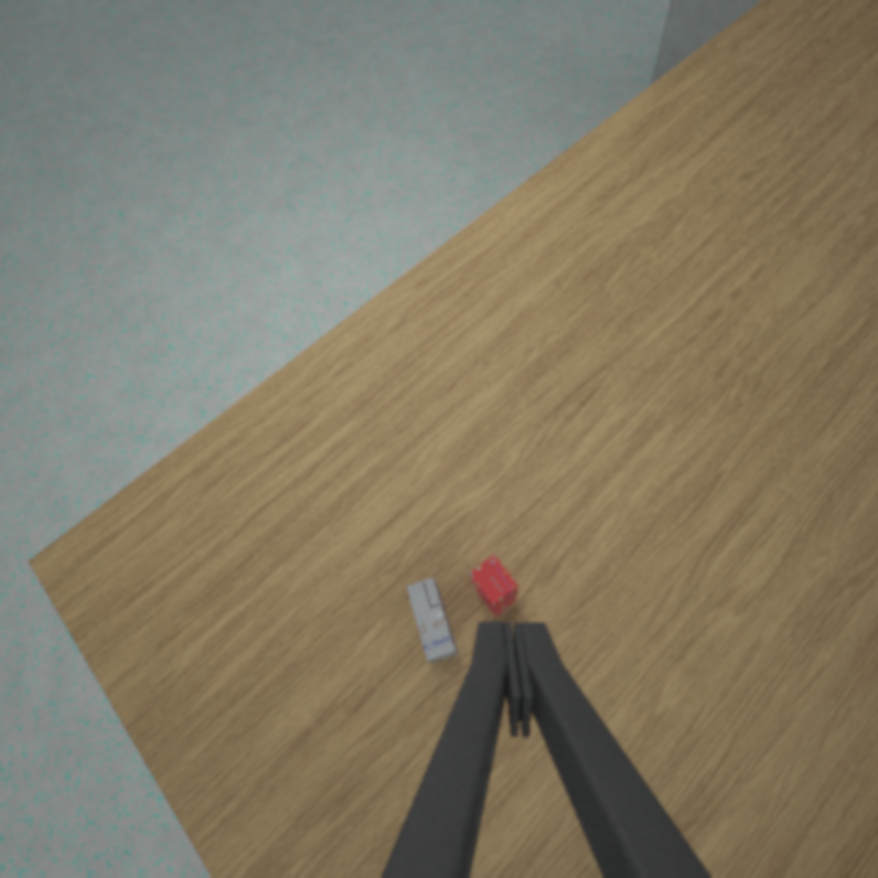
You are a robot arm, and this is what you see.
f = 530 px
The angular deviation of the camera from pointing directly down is 26 deg.
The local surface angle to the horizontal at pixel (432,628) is 0 deg.
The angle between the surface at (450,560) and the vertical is 90 deg.
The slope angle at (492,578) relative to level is 0 deg.
